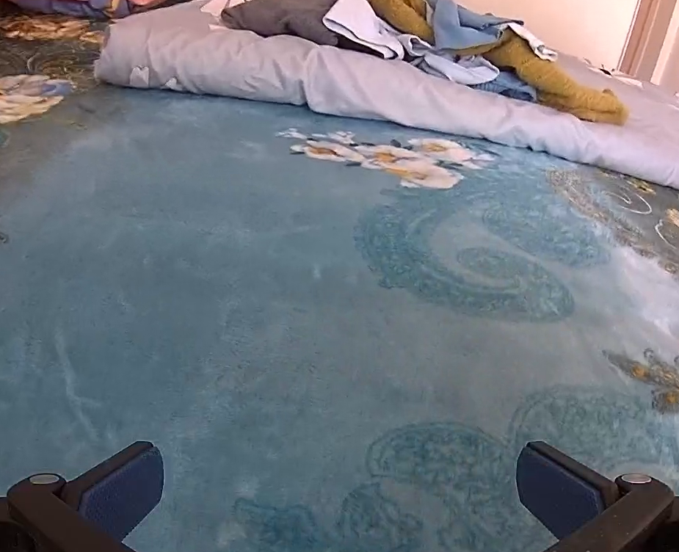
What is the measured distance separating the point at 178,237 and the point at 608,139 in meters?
0.566

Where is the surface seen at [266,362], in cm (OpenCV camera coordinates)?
(-3.6, 4.2, 26.8)

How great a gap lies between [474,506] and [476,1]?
1973mm

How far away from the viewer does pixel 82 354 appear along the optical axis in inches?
9.69

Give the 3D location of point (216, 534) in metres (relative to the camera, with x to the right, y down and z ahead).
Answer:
(-0.046, 0.095, 0.185)

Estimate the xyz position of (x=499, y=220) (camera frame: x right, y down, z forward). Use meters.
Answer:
(0.139, -0.049, 0.463)

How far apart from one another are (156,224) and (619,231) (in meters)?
0.424

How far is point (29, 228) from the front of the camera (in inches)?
13.06

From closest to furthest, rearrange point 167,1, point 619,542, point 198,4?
point 619,542, point 198,4, point 167,1

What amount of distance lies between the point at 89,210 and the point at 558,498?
358 mm

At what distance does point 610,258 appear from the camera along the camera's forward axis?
0.439 metres

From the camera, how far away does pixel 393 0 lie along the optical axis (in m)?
0.664

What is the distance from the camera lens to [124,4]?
978 millimetres

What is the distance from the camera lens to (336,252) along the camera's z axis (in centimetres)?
37.2

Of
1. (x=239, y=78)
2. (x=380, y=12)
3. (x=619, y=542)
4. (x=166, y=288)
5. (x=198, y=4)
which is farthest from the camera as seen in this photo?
(x=198, y=4)

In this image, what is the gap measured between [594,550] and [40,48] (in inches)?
37.82

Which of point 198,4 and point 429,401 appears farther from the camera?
point 198,4

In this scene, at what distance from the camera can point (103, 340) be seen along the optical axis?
25.8 cm

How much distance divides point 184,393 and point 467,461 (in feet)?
0.437

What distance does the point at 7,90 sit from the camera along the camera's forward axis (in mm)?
576

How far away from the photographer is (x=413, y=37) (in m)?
0.653

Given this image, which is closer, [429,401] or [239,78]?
[429,401]

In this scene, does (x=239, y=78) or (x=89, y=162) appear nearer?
(x=89, y=162)
